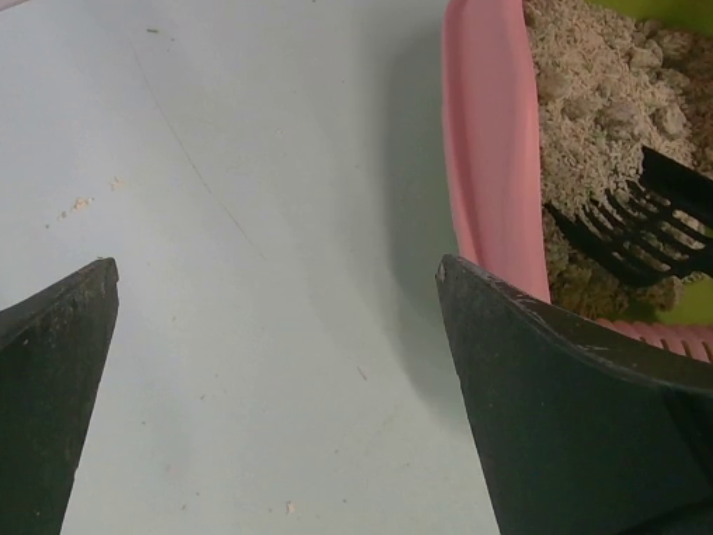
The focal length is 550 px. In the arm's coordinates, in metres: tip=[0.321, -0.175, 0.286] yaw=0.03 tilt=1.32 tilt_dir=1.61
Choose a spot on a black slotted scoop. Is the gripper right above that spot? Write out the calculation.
Black slotted scoop: pixel (660, 229)
Where the gripper would land: (297, 386)
Offset right in the image ≈ 0.270 m
Offset up in the image ≈ 0.102 m
Image right, in the arm's axes = (cos(yaw), sin(yaw)) = (cos(0.03), sin(0.03)) = (1.000, 0.030)
Image up, in the arm's axes = (-sin(yaw), cos(yaw)) = (-0.030, 1.000)
Move = offset right × image right + offset up × image up = 0.270 × (1.000, 0.030) + 0.102 × (-0.030, 1.000) = (0.267, 0.110) m
Goal = tip + move = (0.321, -0.175) + (0.267, 0.110) = (0.588, -0.065) m
Distance to move = √(0.267² + 0.110²) = 0.289 m
Lined up (within 0.02 m)? 0.289 ≥ 0.02, so no
